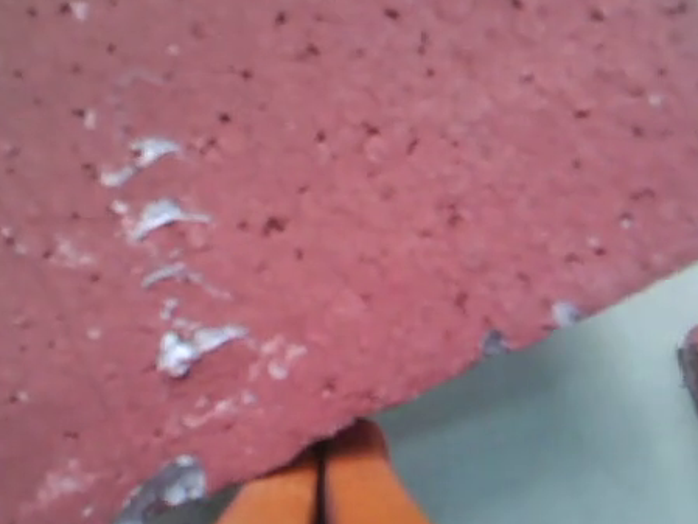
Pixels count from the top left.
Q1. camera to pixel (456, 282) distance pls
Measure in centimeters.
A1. 9.4 cm.

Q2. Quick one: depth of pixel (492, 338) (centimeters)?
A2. 9.4 cm.

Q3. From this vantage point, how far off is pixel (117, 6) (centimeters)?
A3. 9.1 cm.

